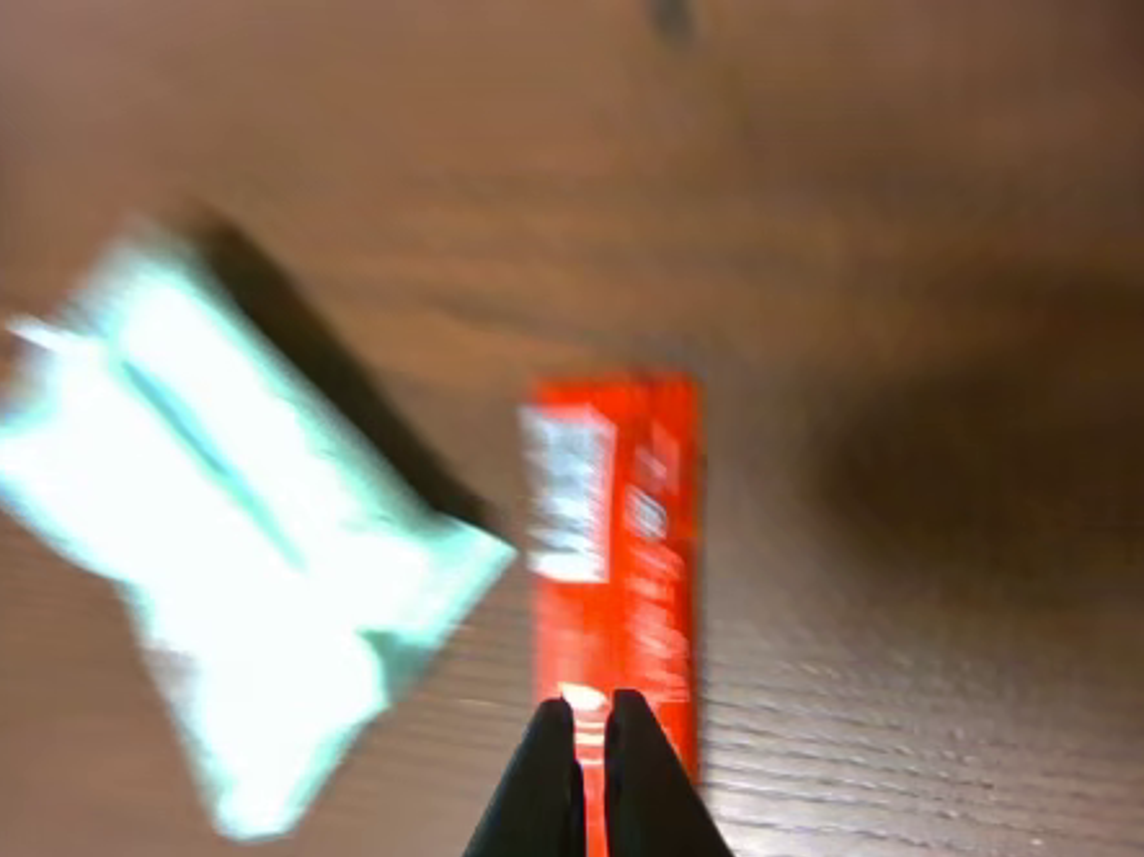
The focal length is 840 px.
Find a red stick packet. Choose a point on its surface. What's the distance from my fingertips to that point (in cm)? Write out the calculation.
Where the fingertips would meet: pixel (574, 768), depth ≈ 9.5 cm
Red stick packet: pixel (615, 447), depth ≈ 17.6 cm
Ahead = object depth - fingertip depth = 17.6 - 9.5 = 8.1 cm
Right of the fingertips ≈ 0.8 cm
Down from the fingertips ≈ -3.7 cm
Total distance = √(ahead² + right² + down²) = √(8.1² + 0.8² + (-3.7)²) = 8.9 cm
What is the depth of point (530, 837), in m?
0.064
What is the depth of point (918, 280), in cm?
15.6
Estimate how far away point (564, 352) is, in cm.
18.3
